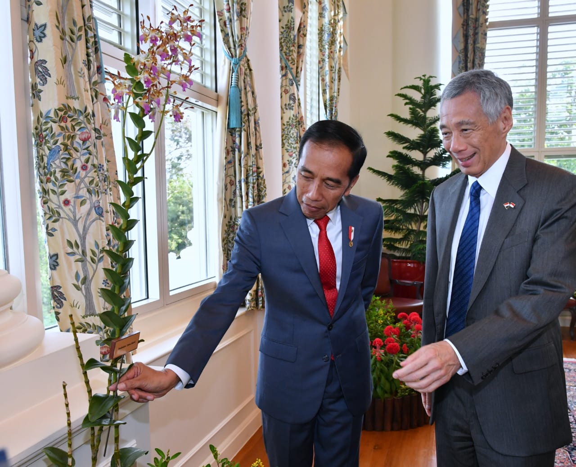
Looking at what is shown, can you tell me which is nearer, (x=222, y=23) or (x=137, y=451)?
(x=137, y=451)

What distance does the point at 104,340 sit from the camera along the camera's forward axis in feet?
2.29

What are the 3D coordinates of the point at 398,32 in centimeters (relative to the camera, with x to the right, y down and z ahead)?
(144, -260, 605)

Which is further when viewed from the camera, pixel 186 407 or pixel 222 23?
pixel 222 23

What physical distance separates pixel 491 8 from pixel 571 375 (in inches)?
180

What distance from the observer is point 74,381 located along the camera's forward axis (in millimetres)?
1180

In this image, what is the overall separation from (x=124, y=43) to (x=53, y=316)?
1329 millimetres

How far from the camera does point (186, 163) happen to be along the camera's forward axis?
2.84 meters

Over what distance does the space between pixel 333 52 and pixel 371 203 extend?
12.5 feet

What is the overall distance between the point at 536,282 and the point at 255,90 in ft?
7.37

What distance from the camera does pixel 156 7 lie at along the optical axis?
2.41m

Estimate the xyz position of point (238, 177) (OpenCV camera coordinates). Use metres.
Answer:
(-0.30, -0.34, 2.81)

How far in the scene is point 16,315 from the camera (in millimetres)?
1093

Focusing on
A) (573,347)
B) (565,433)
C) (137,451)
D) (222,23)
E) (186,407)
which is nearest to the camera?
(137,451)

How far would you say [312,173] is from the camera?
1470mm

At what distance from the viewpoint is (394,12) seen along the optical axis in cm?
607

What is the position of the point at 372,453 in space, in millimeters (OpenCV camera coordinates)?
(515, 1334, 2838)

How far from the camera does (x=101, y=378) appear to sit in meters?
1.31

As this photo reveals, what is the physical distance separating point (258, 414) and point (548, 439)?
6.96 ft

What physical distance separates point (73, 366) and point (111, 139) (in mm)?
891

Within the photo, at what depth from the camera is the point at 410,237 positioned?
5.50m

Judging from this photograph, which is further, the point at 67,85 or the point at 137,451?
the point at 67,85

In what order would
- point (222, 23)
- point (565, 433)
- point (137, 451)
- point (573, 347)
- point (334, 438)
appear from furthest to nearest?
1. point (573, 347)
2. point (222, 23)
3. point (334, 438)
4. point (565, 433)
5. point (137, 451)
